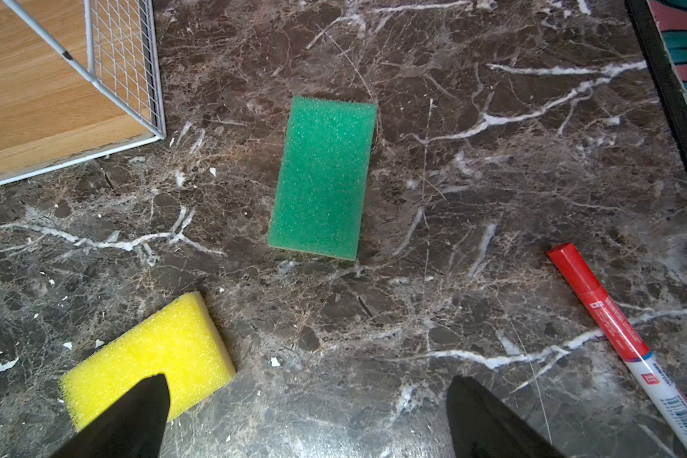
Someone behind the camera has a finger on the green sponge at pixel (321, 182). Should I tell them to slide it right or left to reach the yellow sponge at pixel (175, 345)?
left

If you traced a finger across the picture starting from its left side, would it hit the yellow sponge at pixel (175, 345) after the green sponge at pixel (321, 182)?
no

